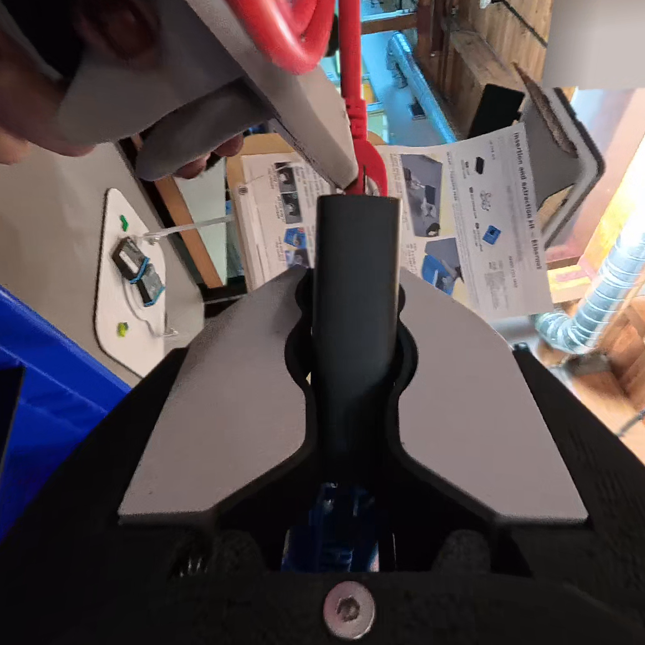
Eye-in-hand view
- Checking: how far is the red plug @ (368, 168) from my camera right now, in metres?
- 0.117 m
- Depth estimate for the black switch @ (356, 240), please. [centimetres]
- 8.8 cm
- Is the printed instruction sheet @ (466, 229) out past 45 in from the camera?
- no
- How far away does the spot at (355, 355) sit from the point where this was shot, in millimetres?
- 91 mm
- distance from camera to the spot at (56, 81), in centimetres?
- 12.6 cm
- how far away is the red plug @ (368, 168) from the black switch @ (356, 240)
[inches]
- 1.5 in
